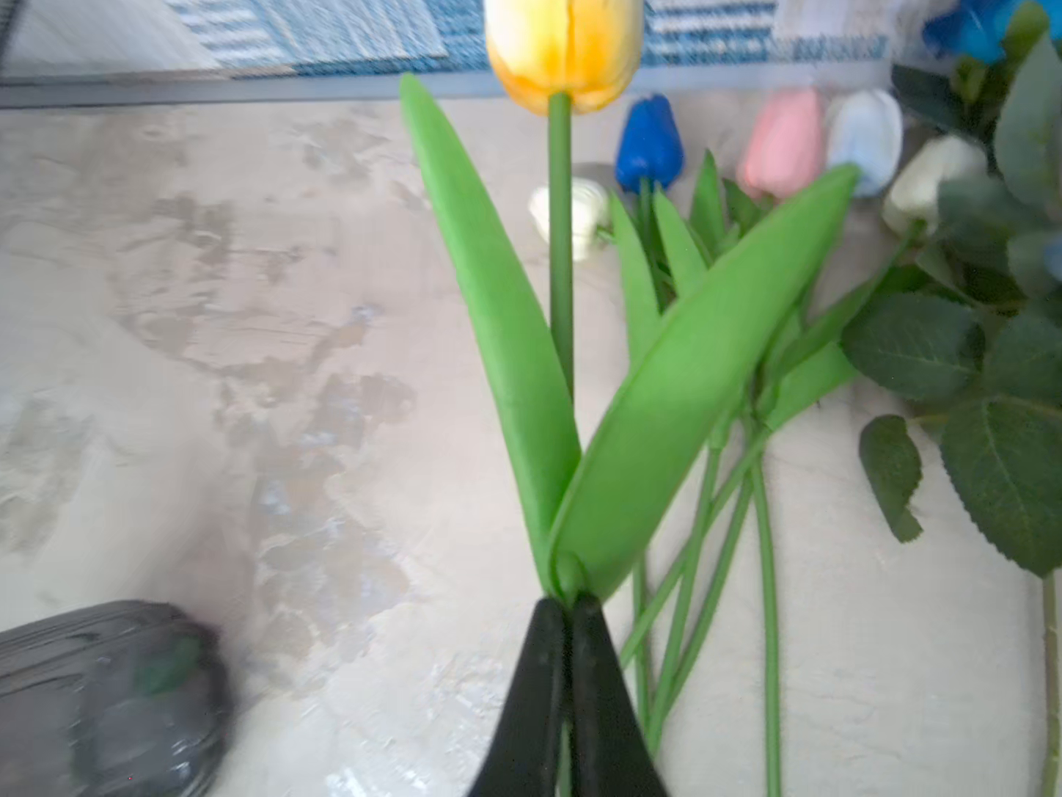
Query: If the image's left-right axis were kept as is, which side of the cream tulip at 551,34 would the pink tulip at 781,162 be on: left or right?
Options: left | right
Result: right
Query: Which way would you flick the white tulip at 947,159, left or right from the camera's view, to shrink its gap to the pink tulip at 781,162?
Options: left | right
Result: left
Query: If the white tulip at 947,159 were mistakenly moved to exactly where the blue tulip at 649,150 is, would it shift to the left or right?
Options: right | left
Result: left
